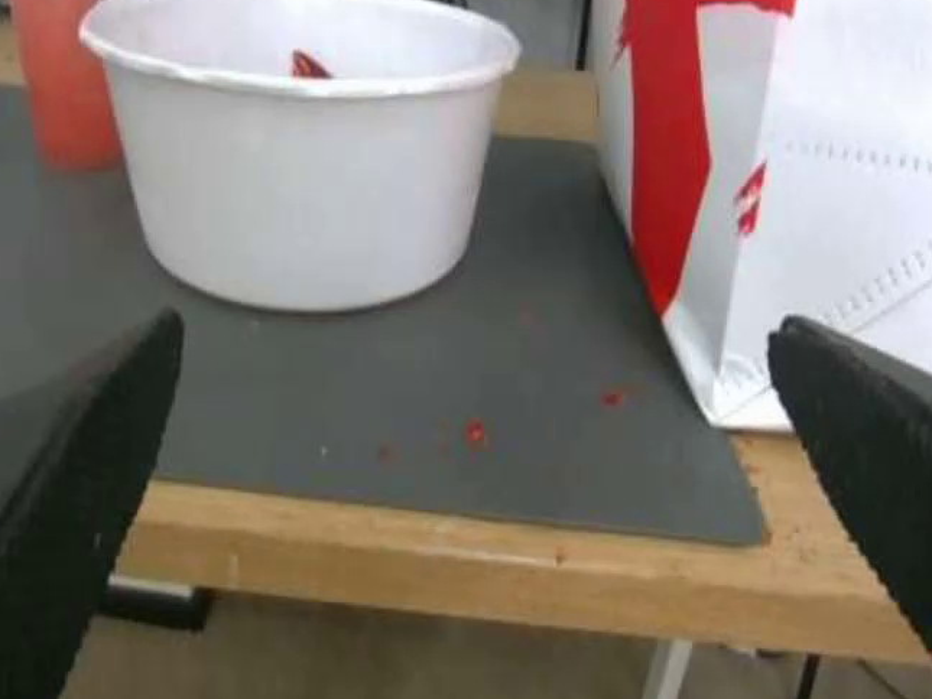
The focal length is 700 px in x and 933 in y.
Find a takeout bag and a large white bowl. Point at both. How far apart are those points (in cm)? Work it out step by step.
Takeout bag: at (850, 9), depth ≈ 24.7 cm
Large white bowl: at (292, 194), depth ≈ 32.1 cm
Gap in the image plane ≈ 21.4 cm
Depth gap = 32.1 - 24.7 = 7.4 cm
Distance = √(gap in the image plane² + depth gap²) = √(21.4² + 7.4²) = 22.6 cm
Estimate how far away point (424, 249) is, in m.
0.363
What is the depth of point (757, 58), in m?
0.262
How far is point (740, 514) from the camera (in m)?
0.269
